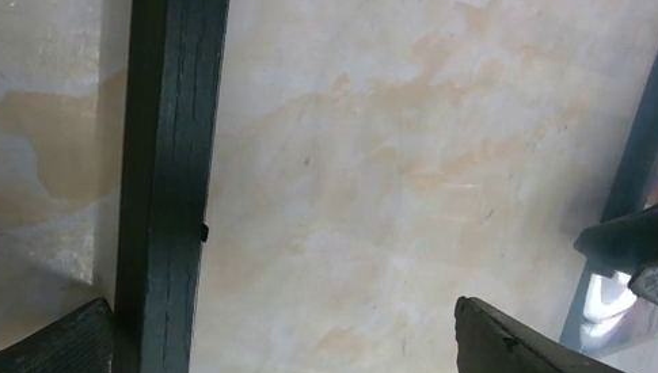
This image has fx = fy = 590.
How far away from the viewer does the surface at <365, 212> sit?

It's 8.2 inches away.

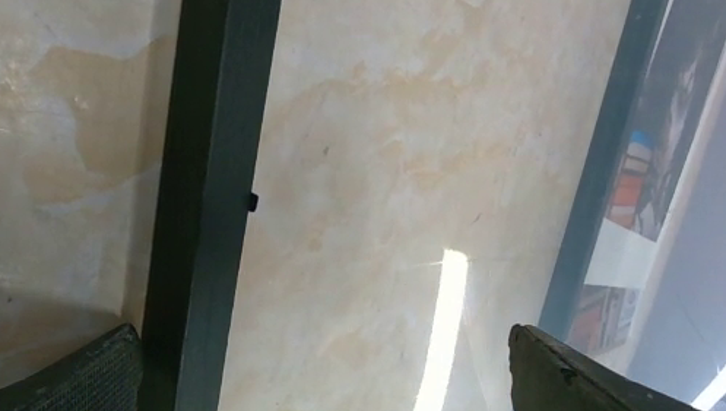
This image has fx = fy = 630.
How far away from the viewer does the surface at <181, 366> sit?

It's 6.0 inches away.

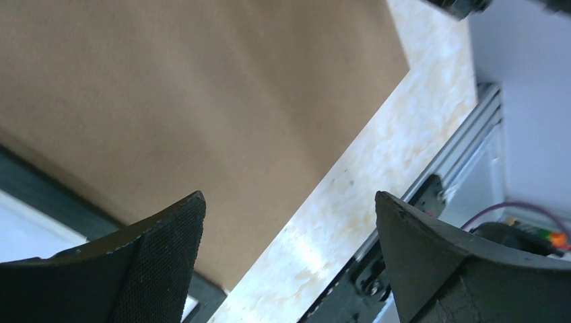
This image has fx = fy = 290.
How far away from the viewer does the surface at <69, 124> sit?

It's 6.4 inches away.

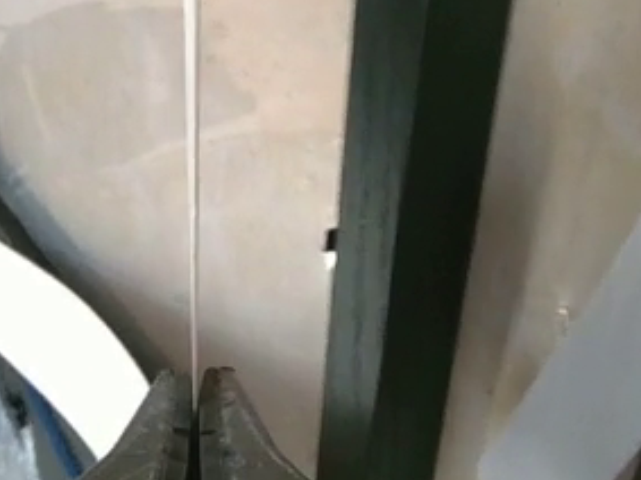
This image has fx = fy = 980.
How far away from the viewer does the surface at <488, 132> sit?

It's 5.5 inches away.

